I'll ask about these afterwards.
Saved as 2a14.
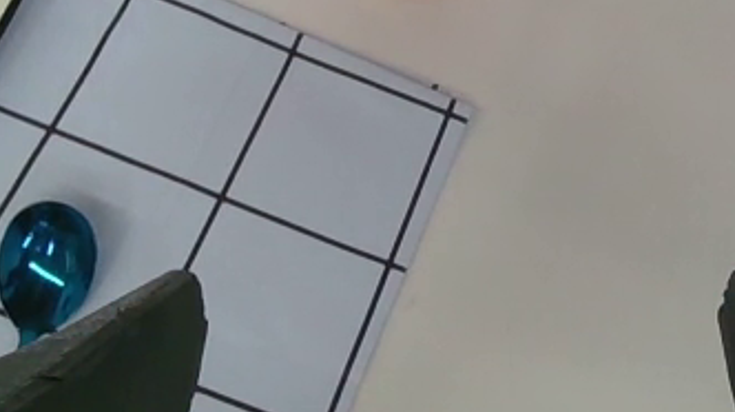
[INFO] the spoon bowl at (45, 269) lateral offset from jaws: 169mm to the left
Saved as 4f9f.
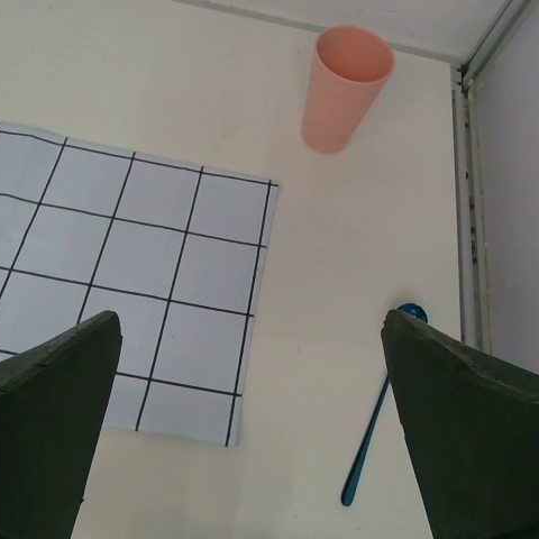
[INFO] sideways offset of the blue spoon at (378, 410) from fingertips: 125mm to the right
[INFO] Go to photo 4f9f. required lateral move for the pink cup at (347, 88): right
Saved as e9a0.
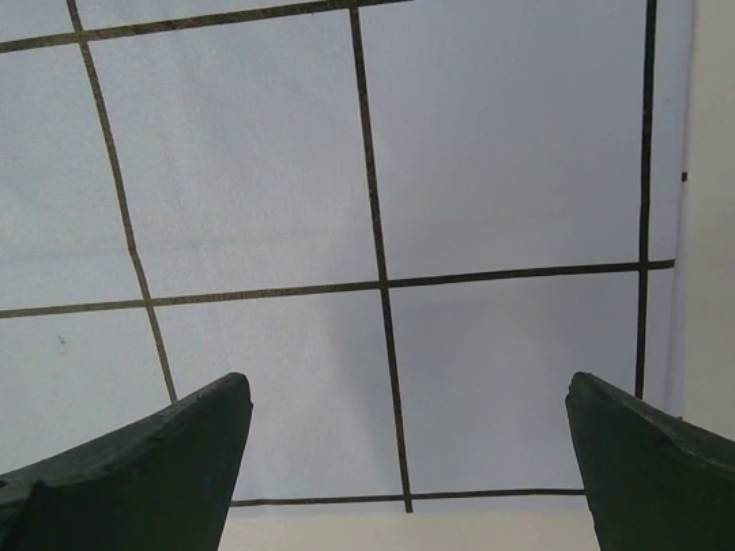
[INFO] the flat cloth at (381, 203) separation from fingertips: 59mm
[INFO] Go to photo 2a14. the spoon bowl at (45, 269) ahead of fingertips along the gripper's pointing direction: 113mm
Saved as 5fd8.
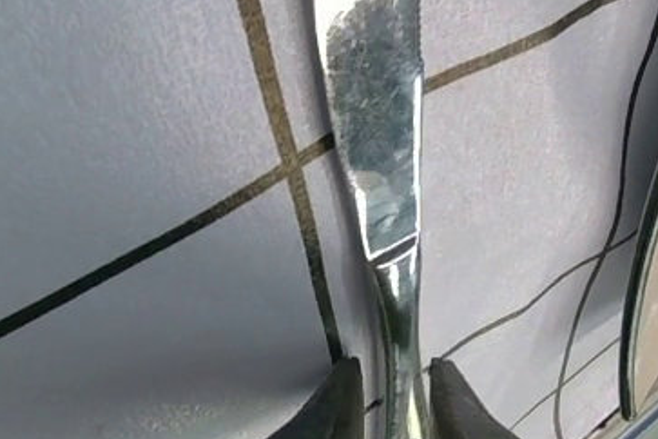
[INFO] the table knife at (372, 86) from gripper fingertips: 71mm
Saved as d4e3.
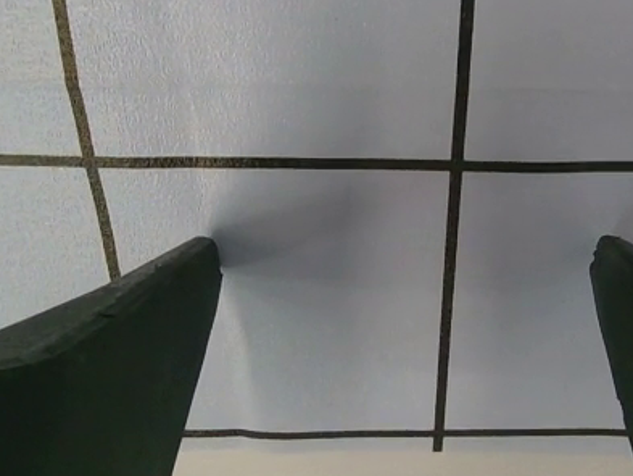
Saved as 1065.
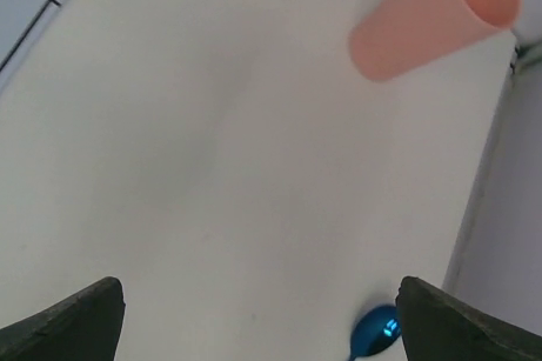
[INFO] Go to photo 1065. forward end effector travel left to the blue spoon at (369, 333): 96mm
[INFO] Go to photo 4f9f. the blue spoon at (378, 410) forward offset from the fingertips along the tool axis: 82mm
